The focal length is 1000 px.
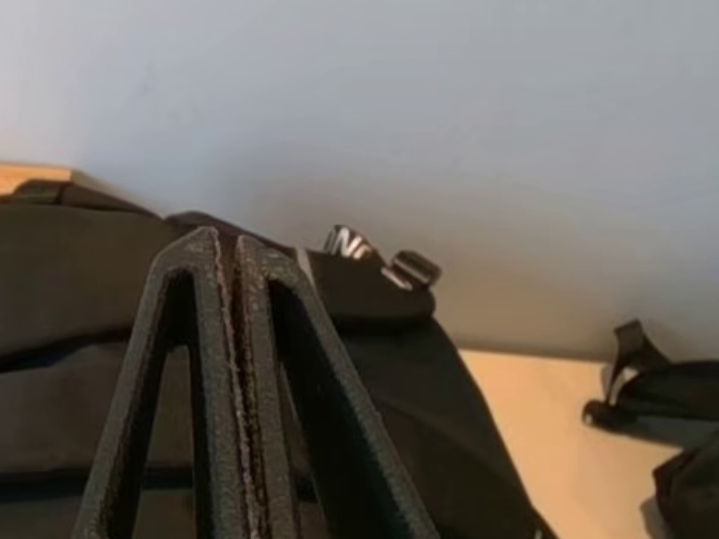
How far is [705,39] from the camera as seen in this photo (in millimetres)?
695

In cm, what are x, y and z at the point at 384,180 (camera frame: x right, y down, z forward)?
(1.4, -6.5, 76.1)

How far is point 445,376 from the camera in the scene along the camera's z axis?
644 mm

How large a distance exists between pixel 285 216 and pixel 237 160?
0.06 meters

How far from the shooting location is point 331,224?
787mm

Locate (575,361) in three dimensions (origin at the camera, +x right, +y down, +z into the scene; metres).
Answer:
(0.173, 0.078, 0.890)

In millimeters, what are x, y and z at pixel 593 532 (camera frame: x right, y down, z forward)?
(164, 192, 772)

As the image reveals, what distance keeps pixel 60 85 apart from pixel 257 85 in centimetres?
14.0

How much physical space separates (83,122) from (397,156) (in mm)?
229

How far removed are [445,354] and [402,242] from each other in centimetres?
15.0

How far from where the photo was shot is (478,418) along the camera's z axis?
625mm

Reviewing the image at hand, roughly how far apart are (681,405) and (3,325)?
52.9cm

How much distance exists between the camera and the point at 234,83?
2.286 feet

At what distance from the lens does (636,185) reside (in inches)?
30.44

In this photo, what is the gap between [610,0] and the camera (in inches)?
26.51

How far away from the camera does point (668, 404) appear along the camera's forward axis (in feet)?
2.65

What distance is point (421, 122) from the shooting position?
727 mm
